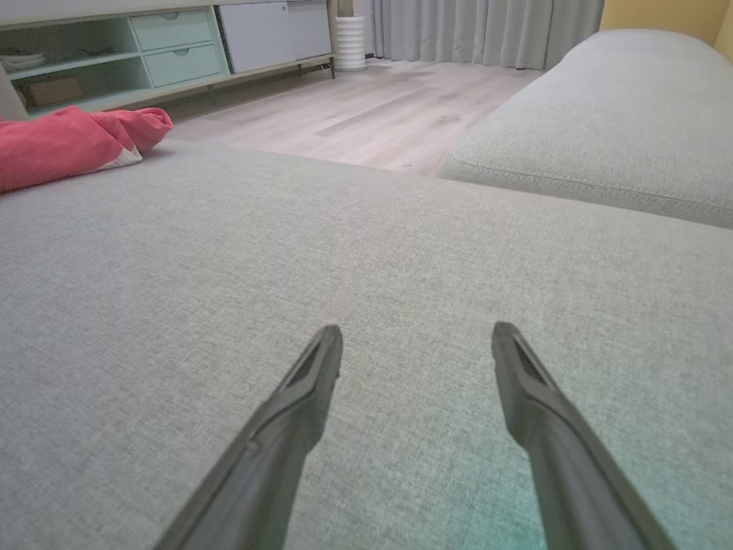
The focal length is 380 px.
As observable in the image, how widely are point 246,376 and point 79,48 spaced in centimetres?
233.5

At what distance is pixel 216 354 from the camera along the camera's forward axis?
167 millimetres

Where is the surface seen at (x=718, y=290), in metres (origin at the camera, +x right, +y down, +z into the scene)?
(0.181, 0.007, 0.171)

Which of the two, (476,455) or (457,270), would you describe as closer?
(476,455)

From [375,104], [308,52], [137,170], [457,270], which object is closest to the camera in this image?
[457,270]

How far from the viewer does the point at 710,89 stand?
624 mm

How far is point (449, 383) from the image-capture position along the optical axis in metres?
0.139

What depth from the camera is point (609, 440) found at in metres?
0.113

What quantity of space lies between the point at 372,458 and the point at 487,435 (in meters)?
0.039

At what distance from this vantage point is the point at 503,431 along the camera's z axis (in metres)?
0.121

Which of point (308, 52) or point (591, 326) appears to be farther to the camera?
point (308, 52)

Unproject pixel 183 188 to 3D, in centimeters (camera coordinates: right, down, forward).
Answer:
(-14.9, -7.0, 33.4)

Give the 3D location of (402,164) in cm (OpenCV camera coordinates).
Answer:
(13.5, -40.9, 143.4)

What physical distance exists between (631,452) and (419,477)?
0.071m

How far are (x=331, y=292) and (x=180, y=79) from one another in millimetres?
2275

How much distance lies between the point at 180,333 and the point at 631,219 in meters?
0.295

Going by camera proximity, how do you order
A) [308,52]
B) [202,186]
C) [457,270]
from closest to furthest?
[457,270] < [202,186] < [308,52]

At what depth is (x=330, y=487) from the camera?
115mm

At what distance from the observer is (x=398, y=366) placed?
0.489 feet

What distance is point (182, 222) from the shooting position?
10.80 inches

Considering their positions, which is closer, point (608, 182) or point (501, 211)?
point (501, 211)

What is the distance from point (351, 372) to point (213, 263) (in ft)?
0.390

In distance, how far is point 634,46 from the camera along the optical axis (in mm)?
1181
